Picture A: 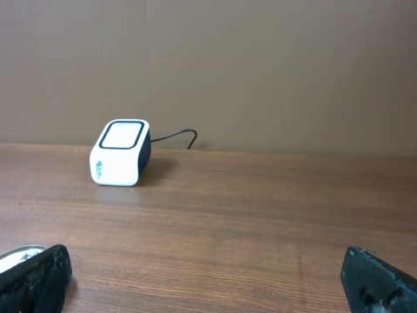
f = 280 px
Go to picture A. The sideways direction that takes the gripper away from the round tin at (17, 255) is right.
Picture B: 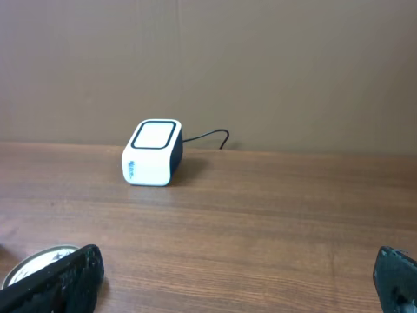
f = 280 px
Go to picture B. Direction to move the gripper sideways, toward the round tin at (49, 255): left.
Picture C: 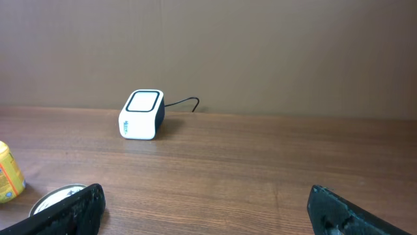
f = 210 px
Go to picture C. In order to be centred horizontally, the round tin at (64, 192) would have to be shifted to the right.
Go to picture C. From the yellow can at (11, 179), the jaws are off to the right as seen in the photo.
